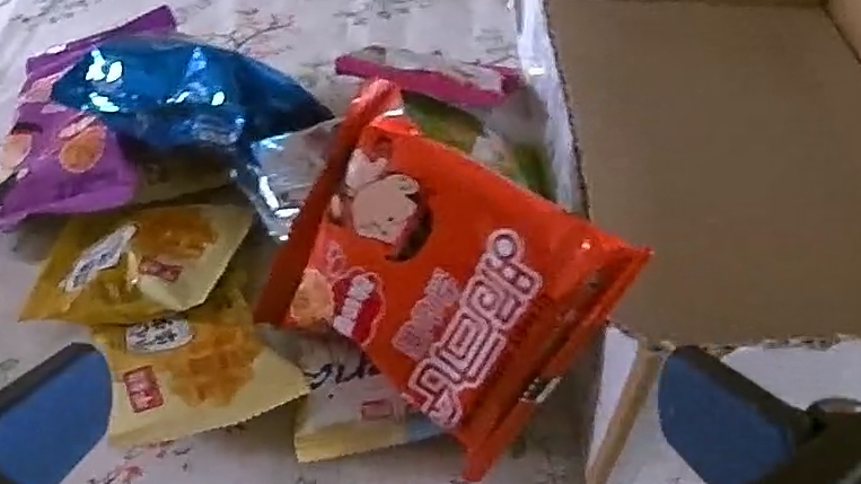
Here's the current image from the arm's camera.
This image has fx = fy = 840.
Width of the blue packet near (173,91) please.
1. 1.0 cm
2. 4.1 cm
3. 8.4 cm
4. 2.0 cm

2. 4.1 cm

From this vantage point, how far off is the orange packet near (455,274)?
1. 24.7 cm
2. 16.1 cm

1. 24.7 cm

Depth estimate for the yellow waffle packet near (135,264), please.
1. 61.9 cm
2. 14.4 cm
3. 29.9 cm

3. 29.9 cm

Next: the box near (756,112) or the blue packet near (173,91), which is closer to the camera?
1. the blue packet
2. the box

1. the blue packet

